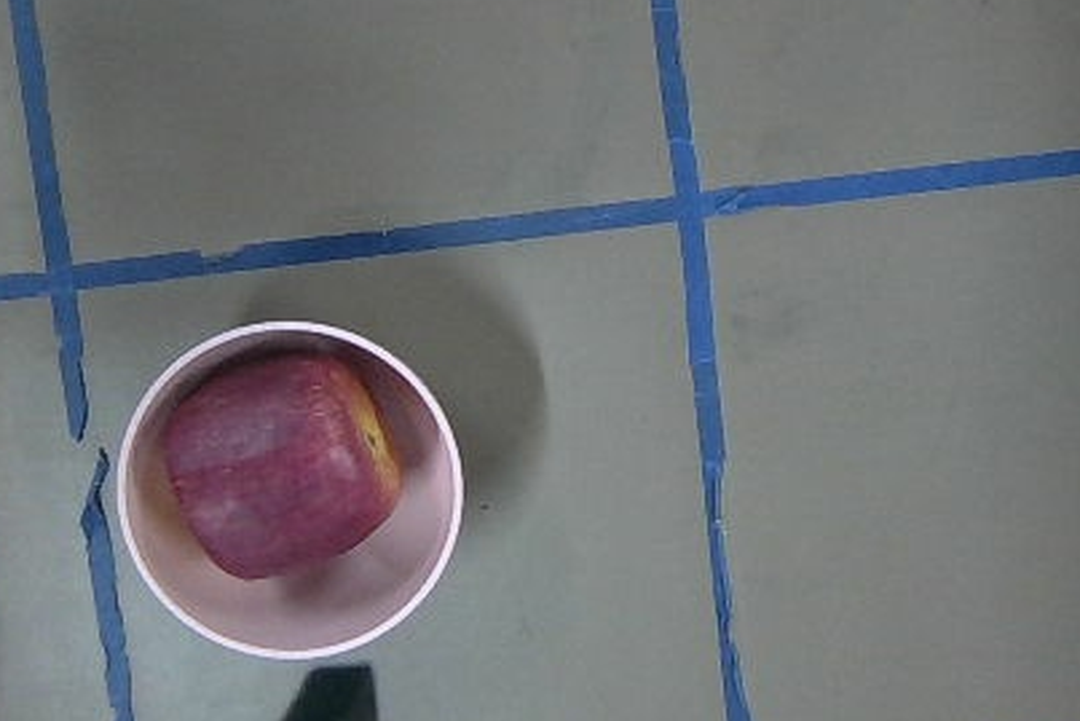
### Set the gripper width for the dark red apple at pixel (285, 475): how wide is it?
7.2cm

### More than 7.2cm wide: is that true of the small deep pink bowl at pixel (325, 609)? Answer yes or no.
yes

